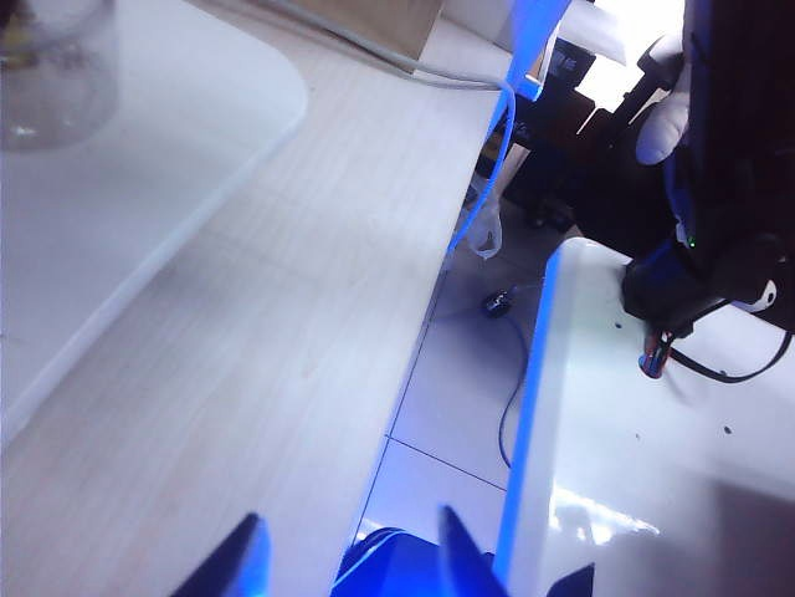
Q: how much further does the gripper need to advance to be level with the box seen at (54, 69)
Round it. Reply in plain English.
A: The axial distance from the jaws to the box seen at (54, 69) is 26 cm.
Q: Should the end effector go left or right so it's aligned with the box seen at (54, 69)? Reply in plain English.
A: Relative to the end effector, the box seen at (54, 69) falls on the left.
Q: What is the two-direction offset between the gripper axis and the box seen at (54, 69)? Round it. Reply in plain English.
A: The sideways and vertical offset from the gripper's axis to the box seen at (54, 69) is 19 cm left and 4 cm up.
